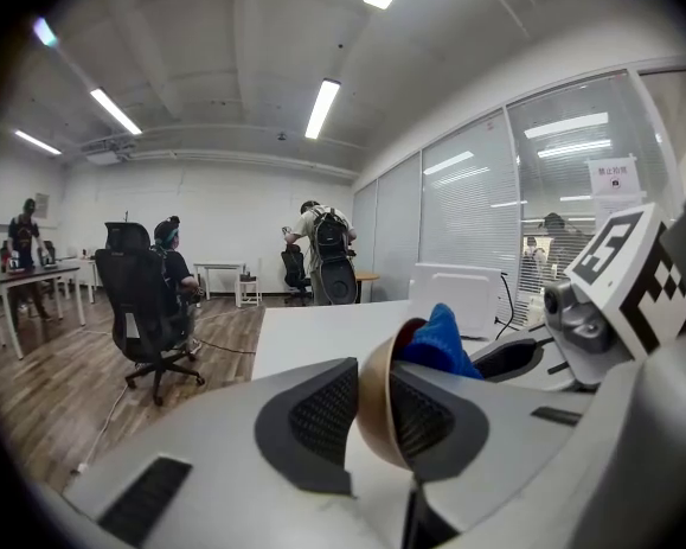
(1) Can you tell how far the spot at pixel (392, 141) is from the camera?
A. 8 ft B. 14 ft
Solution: A.
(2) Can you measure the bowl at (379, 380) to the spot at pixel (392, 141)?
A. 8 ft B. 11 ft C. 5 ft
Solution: B.
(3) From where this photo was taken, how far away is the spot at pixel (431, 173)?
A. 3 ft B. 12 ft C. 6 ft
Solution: C.
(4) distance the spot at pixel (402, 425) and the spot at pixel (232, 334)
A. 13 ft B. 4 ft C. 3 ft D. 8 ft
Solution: D.
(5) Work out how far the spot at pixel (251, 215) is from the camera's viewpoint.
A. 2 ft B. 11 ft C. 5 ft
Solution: B.
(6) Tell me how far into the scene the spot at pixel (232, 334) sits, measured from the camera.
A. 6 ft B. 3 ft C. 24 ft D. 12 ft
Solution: A.
